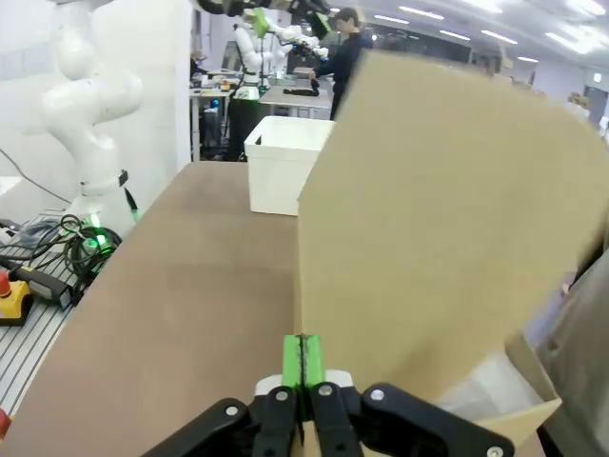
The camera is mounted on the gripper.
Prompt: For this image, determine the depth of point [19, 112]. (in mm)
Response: 1227mm

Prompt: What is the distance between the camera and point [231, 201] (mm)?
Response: 719mm

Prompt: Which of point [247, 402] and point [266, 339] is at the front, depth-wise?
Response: point [247, 402]

